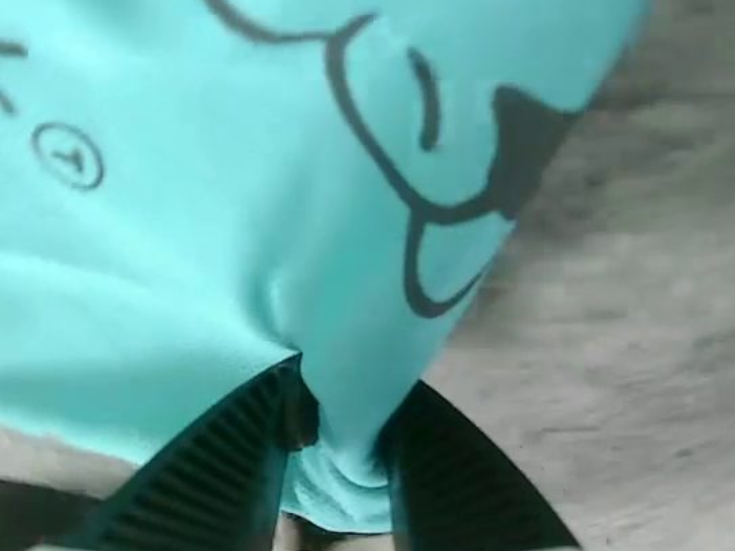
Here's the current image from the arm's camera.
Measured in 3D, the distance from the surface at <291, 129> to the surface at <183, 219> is 3 centimeters.
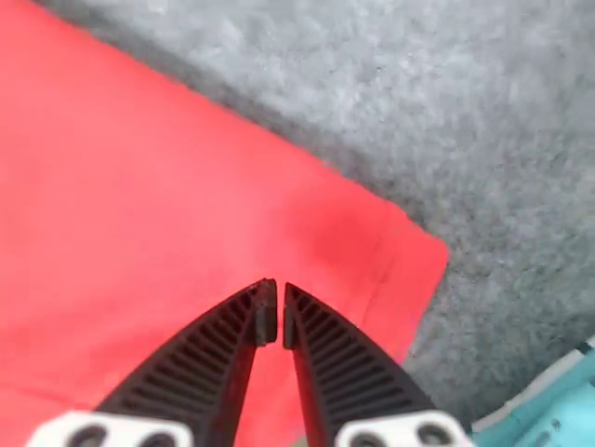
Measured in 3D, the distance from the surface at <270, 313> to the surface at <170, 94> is 7 centimeters.
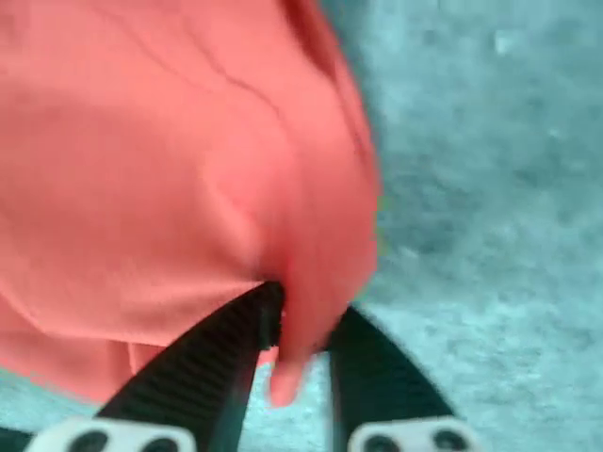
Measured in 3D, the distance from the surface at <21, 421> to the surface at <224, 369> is 20 centimeters.
